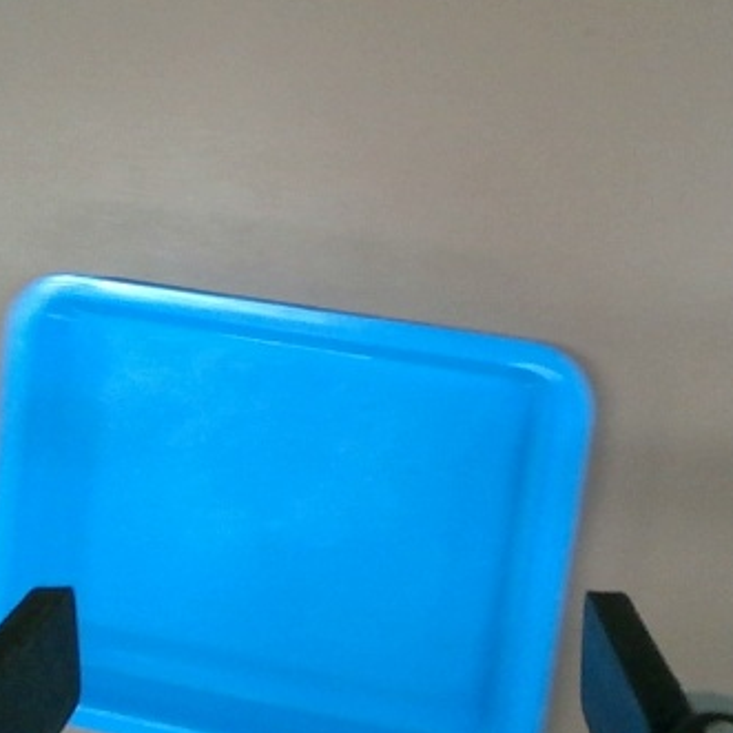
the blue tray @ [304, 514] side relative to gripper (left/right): Left
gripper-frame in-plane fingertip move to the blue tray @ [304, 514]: 0.037 meters to the left, 0.086 meters down
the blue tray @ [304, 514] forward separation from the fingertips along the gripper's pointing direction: 0.335 meters
